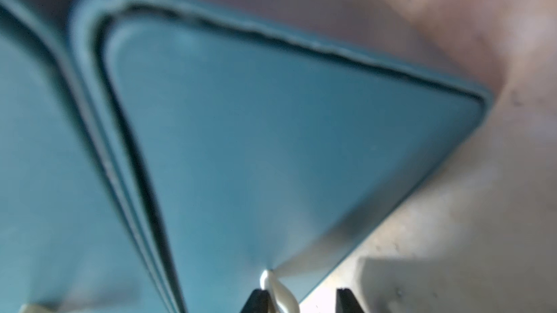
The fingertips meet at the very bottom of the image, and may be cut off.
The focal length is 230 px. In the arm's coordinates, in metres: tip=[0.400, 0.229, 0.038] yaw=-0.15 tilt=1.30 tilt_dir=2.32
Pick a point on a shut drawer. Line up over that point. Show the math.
Shut drawer: at (280, 133)
Going straight down, the gripper lands at: (299, 300)
Offset right in the picture ≈ 0.051 m, ignoring height (the point only appears left of the landing spot because of the viewpoint)
Offset up in the picture ≈ 0.049 m
Picture right, in the arm's axes = (cos(yaw), sin(yaw)) = (cos(-0.15), sin(-0.15)) = (0.989, -0.149)
Picture up, in the arm's axes = (-sin(yaw), cos(yaw)) = (0.149, 0.989)
Move = offset right * picture right + offset up * picture up = 0.051 * (0.989, -0.149) + 0.049 * (0.149, 0.989) = (0.058, 0.041) m
Target = tip + move = (0.400, 0.229) + (0.058, 0.041) = (0.458, 0.270) m
Distance to move = sqrt(0.058^2 + 0.041^2) = 0.071 m
Lined up already (within 0.02 m)? 0.071 >= 0.02, so no
